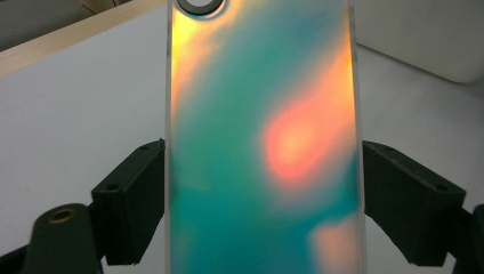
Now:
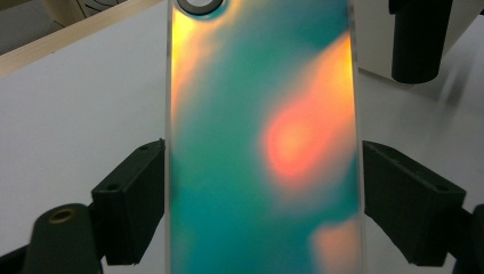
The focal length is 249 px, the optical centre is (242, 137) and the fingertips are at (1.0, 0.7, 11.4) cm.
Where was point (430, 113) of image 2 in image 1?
[480, 112]
